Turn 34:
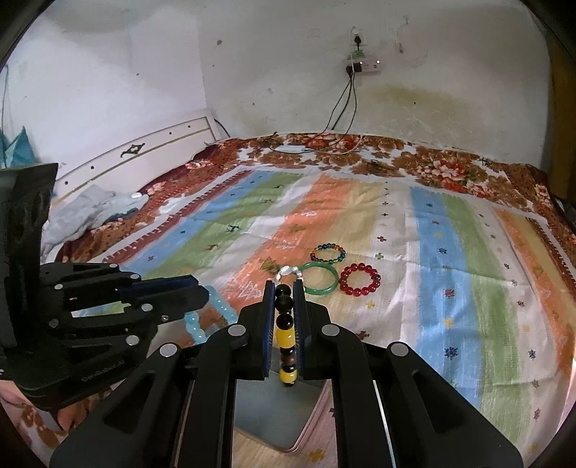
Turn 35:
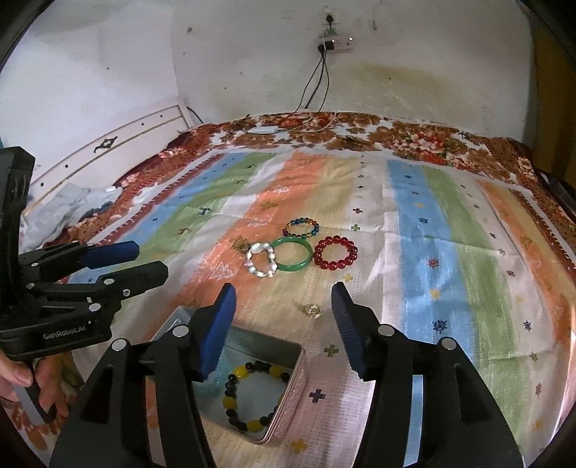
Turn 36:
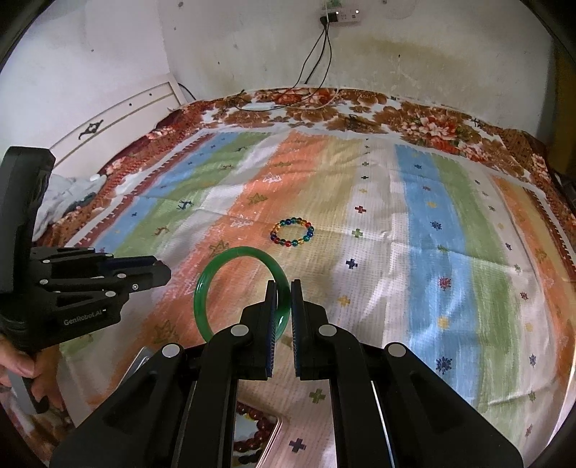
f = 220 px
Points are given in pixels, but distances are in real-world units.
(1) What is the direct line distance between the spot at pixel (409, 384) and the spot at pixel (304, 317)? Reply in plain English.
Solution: My estimate is 50 mm.
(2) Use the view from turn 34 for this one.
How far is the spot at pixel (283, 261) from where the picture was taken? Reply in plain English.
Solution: The spot at pixel (283, 261) sits about 415 mm away.
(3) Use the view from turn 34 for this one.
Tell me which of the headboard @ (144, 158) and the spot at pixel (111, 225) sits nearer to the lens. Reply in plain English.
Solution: Looks like the spot at pixel (111, 225).
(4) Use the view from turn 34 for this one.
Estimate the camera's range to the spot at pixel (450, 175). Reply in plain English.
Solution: 683 mm, roughly.
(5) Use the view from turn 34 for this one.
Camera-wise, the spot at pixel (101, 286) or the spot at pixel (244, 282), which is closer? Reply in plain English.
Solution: The spot at pixel (101, 286) is closer.
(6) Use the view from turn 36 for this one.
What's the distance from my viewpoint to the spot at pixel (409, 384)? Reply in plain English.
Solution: Close to 45 mm.
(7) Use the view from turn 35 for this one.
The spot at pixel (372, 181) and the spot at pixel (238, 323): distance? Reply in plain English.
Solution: Looks like 465 mm.
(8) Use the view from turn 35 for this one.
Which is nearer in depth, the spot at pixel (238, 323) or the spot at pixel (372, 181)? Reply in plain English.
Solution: The spot at pixel (238, 323) is nearer the lens.
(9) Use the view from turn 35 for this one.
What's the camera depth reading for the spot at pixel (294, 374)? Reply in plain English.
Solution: The depth is 144 mm.
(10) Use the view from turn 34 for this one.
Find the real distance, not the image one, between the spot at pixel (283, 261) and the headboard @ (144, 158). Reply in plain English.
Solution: The distance is about 947 mm.
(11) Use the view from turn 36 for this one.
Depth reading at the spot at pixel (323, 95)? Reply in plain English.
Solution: It's 808 mm away.
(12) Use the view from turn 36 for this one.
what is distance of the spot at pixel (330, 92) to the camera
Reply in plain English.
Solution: 802 mm.
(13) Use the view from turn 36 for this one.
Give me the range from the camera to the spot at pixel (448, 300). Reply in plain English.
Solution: 228 mm, roughly.
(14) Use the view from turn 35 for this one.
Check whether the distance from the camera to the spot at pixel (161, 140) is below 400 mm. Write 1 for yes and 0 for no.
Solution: 0
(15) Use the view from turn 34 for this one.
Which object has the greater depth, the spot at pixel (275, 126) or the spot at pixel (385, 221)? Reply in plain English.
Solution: The spot at pixel (275, 126) sits farther back.
